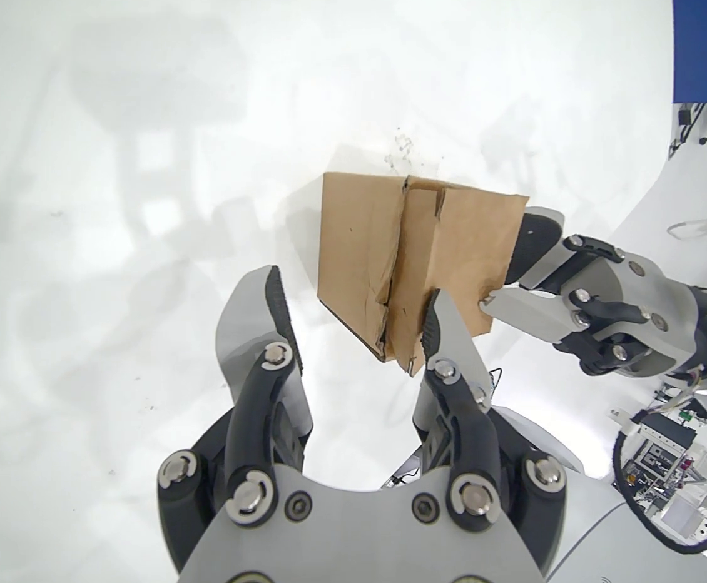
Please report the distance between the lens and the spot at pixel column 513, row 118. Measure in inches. The camera is 9.1 inches from the spot at pixel column 513, row 118.
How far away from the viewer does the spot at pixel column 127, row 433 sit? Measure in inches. 7.0 inches from the camera.
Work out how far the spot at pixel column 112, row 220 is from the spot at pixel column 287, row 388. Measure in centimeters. They're about 12.5 centimeters apart.
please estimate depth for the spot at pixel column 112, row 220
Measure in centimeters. That's 13.7 centimeters.
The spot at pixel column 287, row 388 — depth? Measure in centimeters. 7.9 centimeters from the camera.
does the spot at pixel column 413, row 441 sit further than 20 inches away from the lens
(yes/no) no
